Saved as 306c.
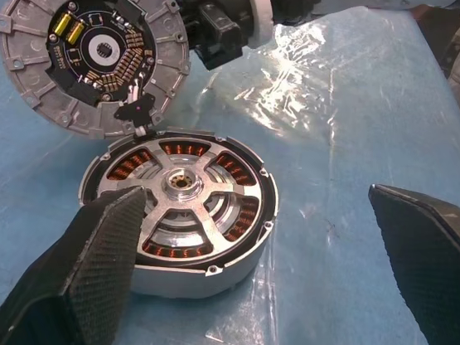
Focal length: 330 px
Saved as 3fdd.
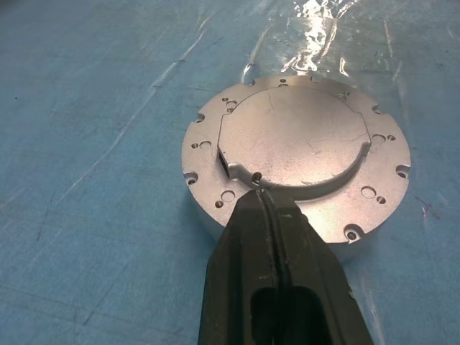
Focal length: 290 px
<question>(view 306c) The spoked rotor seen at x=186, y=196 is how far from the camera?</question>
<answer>It's 15.1 centimetres away.</answer>
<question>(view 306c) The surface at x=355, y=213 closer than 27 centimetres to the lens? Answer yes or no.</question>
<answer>Yes</answer>
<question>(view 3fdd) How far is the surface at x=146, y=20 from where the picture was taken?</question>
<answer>About 28.1 centimetres.</answer>
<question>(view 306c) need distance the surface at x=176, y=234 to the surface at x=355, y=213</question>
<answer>Looks like 11.7 centimetres.</answer>
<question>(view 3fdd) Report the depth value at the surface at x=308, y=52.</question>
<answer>It's 23.3 centimetres away.</answer>
